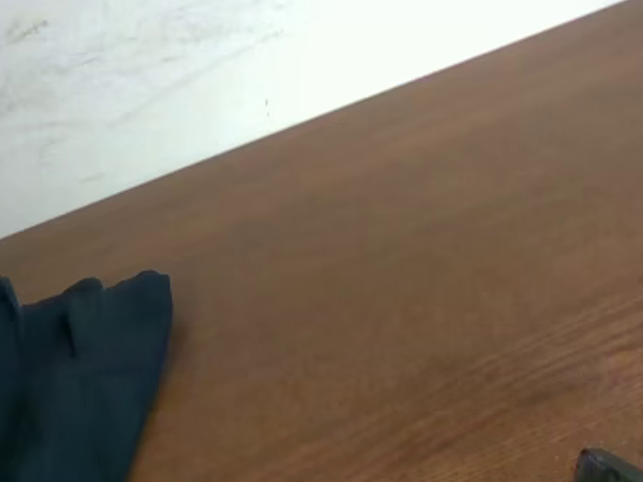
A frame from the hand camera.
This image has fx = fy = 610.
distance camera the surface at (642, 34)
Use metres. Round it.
About 0.61 m
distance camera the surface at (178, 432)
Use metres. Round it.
About 0.33 m
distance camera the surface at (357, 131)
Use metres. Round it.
About 0.58 m
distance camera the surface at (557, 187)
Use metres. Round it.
About 0.44 m
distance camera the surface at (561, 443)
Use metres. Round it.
About 0.27 m
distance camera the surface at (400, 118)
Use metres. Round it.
About 0.59 m
